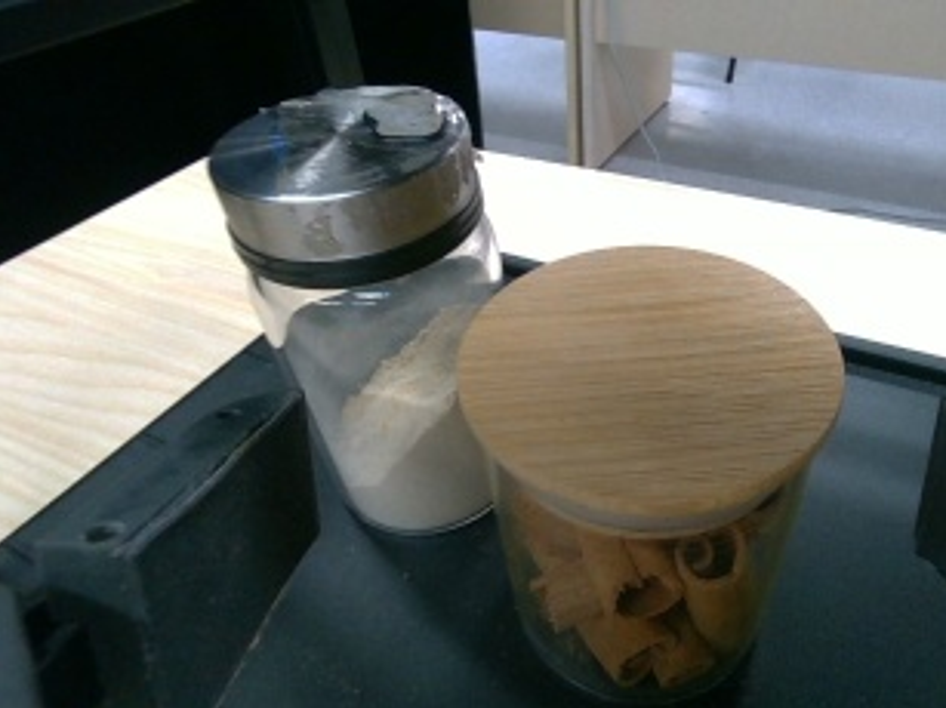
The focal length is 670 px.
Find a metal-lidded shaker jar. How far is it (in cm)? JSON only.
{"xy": [346, 177], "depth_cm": 12.4}
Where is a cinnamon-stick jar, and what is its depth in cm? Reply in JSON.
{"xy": [648, 364], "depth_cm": 11.6}
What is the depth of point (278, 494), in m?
0.081
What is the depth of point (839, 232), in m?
0.325
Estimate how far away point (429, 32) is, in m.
1.177
